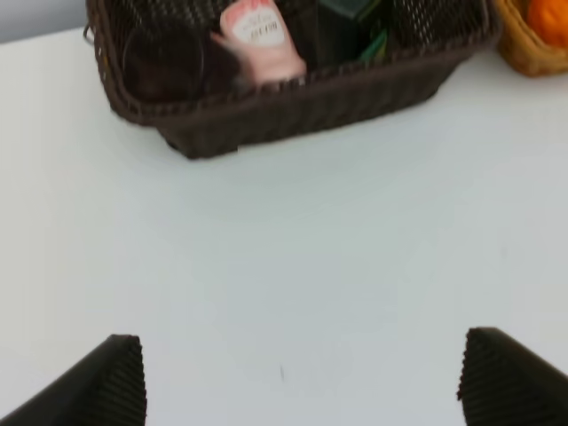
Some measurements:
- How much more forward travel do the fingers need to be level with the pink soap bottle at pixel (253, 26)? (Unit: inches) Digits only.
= 16.0
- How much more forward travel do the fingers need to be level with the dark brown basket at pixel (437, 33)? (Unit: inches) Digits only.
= 15.4
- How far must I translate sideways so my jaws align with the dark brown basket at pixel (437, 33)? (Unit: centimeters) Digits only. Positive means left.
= -12.7
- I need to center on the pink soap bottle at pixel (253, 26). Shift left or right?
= left
